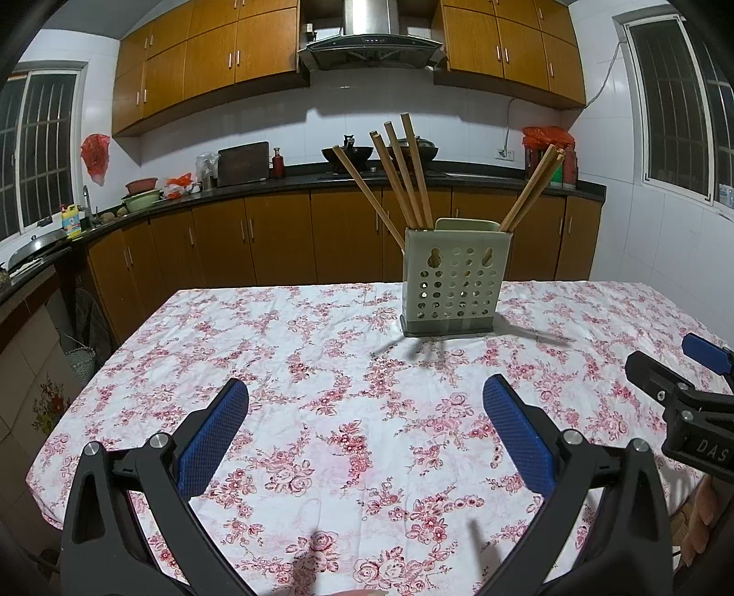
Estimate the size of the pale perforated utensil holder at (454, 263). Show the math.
True span ≈ 15.5 cm
Opposite edges: (453, 334), (459, 218)
Span in the image = √((459 - 453)² + (334 - 218)²) = 116 px
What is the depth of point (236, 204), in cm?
140.2
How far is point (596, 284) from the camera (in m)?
0.506
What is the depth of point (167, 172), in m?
1.759
